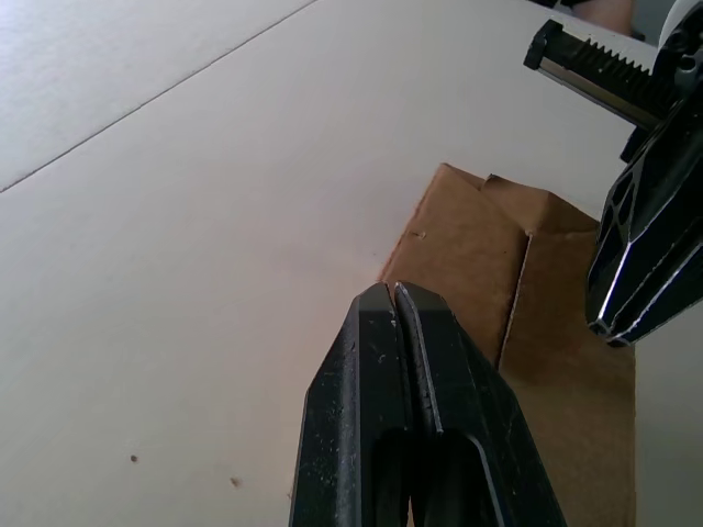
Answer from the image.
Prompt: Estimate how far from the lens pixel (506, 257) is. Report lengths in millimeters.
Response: 123 mm

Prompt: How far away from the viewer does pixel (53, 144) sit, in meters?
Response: 0.207 m

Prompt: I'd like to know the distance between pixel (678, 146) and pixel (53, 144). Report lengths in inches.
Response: 9.7 in

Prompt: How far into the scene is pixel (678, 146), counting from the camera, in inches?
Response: 3.6 in

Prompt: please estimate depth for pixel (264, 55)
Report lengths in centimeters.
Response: 29.2 cm

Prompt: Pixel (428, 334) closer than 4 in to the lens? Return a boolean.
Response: true

